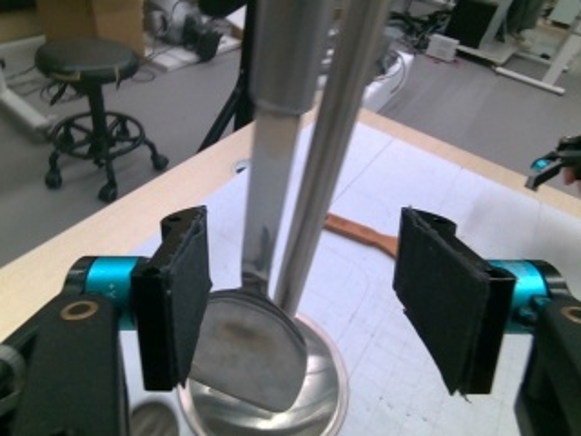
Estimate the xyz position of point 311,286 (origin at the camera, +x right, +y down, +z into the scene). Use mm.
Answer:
(22, 73, 428)

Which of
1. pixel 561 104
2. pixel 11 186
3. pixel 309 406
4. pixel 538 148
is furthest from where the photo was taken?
pixel 561 104

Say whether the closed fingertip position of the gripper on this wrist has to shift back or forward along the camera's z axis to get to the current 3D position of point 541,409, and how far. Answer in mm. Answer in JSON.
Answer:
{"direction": "back", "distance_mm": 44}

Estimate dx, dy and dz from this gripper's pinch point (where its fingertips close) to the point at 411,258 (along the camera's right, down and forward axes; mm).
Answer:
(28, 3, -13)

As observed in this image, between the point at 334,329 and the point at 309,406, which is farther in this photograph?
the point at 334,329

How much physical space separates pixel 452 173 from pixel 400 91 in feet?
6.835

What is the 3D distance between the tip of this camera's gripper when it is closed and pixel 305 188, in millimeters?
94

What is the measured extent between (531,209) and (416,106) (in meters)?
1.965

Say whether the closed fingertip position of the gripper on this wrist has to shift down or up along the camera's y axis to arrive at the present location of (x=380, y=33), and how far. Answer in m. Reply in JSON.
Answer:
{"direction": "up", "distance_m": 0.080}

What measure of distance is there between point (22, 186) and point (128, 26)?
3.619ft

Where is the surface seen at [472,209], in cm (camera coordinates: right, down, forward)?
(26.6, -1.2, 59.3)

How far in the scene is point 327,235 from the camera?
49.3cm

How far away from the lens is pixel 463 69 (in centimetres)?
312.6

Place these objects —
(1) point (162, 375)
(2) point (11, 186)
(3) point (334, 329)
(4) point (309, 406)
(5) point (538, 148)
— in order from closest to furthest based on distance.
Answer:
(1) point (162, 375) → (4) point (309, 406) → (3) point (334, 329) → (2) point (11, 186) → (5) point (538, 148)

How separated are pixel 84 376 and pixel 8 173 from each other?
165.5 cm

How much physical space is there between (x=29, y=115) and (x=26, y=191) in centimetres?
41.0

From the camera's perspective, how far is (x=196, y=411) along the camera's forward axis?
0.305 meters

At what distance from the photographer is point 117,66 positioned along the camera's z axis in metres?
1.187

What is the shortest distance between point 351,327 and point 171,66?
2169 mm

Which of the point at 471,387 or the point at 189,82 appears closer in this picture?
the point at 471,387

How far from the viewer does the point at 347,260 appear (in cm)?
46.6

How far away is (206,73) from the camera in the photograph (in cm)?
225.8

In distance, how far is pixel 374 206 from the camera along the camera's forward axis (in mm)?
556

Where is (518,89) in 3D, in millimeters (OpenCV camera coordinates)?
(1680, -948, 3009)

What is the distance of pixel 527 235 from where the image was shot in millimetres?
574

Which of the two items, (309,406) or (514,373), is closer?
(309,406)

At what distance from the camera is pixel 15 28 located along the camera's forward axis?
2.109m
